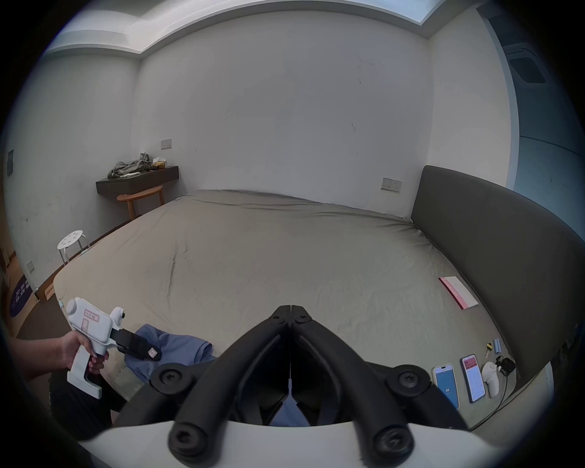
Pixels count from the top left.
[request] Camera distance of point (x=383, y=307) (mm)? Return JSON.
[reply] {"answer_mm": 474}
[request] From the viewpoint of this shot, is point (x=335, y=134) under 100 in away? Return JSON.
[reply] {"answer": true}
